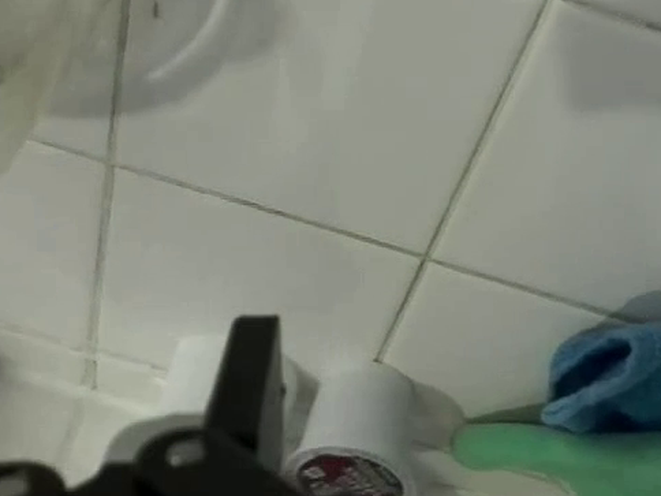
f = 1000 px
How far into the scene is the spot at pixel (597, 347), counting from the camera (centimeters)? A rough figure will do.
33 cm
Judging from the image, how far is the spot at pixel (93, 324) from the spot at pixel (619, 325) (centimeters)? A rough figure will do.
20 cm
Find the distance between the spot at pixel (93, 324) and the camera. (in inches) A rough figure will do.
16 in
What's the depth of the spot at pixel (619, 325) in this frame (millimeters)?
345 mm
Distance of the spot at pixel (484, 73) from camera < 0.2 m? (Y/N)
N
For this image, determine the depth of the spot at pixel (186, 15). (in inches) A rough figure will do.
11 in
